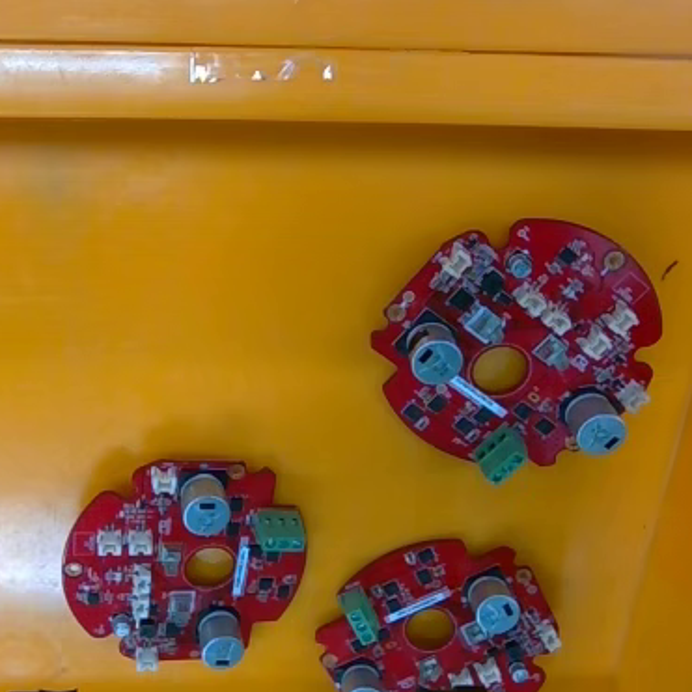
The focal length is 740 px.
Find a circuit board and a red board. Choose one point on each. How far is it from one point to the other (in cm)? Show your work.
Circuit board: at (144, 567), depth: about 26.9 cm
Red board: at (586, 278), depth: about 23.2 cm
Offset in the image plane: about 17.8 cm
Depth offset = 26.9 - 23.2 = 3.7 cm
Total distance = sqrt(offset in the image plane^2 + depth offset^2) = sqrt(17.8^2 + 3.7^2) = 18.2 cm
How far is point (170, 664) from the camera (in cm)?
30.4
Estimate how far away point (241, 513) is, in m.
0.268
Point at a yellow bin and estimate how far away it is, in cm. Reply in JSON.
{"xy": [94, 137], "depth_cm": 22.4}
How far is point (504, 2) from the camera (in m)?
0.156
